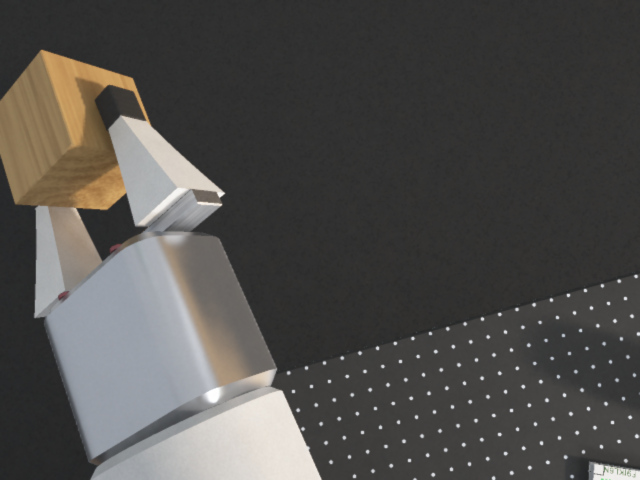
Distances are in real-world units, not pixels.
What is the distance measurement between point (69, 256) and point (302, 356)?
38.77 inches

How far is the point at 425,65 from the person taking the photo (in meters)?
1.28

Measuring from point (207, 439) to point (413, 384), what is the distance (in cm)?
44.2

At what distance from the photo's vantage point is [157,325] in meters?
0.17

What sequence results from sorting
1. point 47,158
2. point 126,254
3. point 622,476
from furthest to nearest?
point 622,476
point 47,158
point 126,254

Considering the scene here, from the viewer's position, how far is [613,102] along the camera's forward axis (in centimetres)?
127.0

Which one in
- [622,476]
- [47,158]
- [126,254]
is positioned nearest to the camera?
[126,254]

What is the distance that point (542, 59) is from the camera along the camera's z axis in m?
1.29

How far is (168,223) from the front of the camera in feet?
0.61

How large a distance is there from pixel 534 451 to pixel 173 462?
19.92 inches

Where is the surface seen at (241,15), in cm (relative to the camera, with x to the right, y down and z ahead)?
(-18.9, -54.2, 130.5)

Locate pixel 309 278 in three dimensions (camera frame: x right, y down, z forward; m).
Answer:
(-0.023, 0.085, 1.197)

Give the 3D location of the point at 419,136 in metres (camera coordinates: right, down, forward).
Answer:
(0.231, -0.240, 1.254)

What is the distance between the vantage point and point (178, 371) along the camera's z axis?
0.16 m

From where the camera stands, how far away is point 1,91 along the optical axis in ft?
4.17

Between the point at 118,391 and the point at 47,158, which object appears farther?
the point at 47,158

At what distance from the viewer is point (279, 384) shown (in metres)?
0.57

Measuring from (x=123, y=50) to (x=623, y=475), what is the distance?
4.184 feet

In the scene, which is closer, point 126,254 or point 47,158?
point 126,254

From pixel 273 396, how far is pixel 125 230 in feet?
3.68

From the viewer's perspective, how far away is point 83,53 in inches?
50.65

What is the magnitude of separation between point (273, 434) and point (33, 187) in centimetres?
12.8
